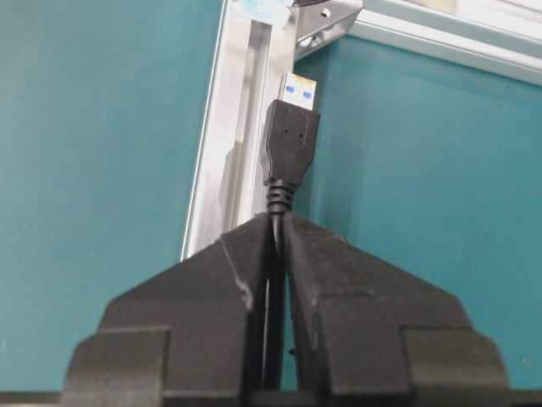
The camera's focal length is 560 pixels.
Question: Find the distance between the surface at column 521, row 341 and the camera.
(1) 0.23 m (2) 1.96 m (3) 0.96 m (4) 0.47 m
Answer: (1)

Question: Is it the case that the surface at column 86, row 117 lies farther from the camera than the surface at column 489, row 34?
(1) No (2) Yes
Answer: (1)

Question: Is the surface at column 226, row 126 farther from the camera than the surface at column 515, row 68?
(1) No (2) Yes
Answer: (1)

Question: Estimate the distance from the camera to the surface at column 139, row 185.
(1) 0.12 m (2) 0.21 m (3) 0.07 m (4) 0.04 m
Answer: (2)

